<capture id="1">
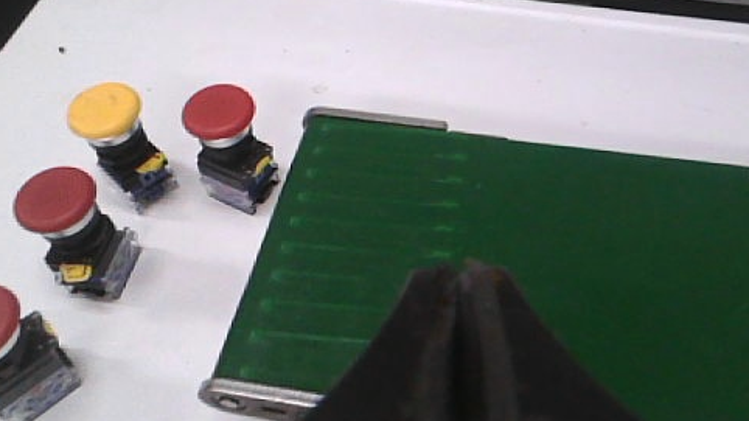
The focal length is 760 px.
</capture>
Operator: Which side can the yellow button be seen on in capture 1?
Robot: left
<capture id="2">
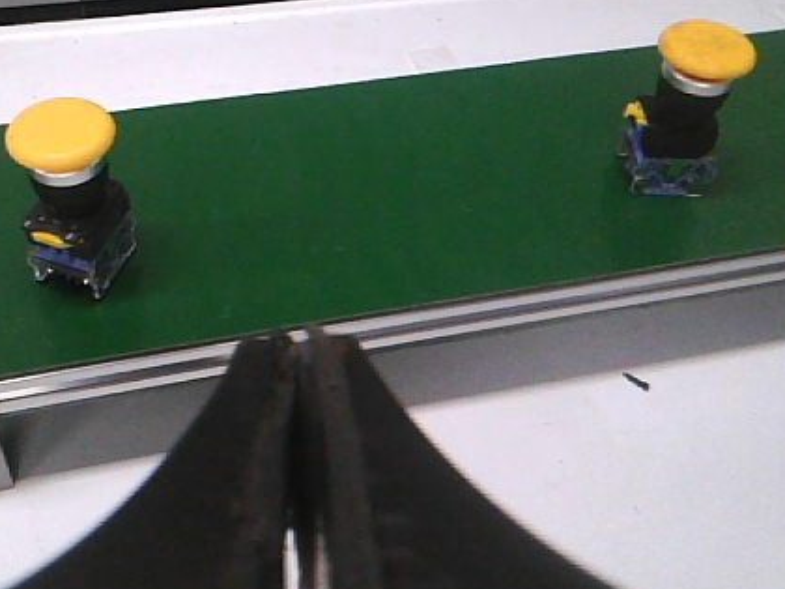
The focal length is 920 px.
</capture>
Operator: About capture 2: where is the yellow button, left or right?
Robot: left
